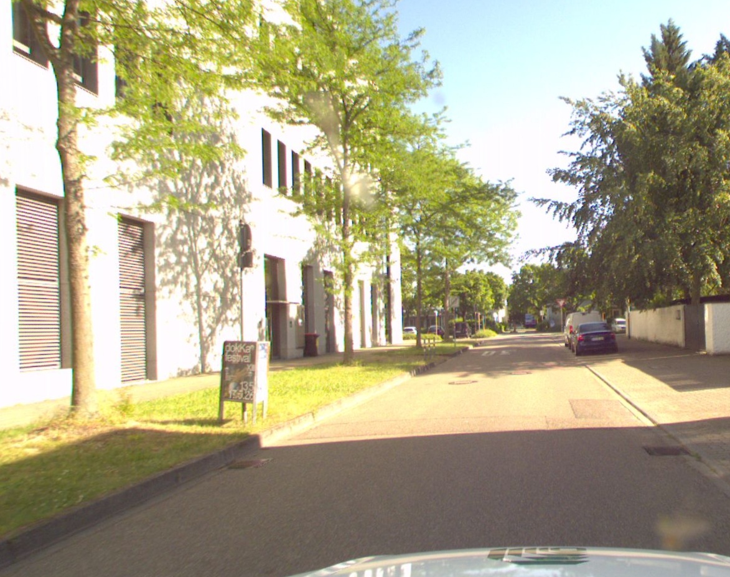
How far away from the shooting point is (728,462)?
5475mm

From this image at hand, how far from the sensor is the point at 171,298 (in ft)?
64.1

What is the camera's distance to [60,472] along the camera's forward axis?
6.99m

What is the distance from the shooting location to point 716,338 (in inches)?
724

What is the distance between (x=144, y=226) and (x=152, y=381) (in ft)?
14.0

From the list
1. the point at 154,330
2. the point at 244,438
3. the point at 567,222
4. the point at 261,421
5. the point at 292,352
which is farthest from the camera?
the point at 292,352

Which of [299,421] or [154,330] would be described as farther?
[154,330]

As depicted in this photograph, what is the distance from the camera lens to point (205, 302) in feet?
69.8

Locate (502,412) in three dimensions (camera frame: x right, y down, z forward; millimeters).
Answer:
(2320, 2065, 9836)

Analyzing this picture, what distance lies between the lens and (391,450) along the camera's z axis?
7527 millimetres

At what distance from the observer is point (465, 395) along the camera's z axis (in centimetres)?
1257

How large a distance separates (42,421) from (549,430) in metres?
7.72

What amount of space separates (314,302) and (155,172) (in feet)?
70.0

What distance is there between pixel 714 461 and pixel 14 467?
732 centimetres

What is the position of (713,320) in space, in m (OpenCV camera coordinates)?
(11.89, 1.04, 18.50)

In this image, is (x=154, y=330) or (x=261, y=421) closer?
(x=261, y=421)

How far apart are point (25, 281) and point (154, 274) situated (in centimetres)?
390

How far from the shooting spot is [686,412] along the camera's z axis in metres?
8.52

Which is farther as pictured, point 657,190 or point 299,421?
point 657,190

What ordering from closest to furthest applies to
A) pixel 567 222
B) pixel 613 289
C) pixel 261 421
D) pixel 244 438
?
pixel 244 438, pixel 261 421, pixel 567 222, pixel 613 289

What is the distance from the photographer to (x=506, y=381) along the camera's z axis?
1501 cm

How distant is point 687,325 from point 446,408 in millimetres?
16037

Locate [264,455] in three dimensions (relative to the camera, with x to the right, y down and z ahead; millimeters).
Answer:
(-1129, 2042, 7944)
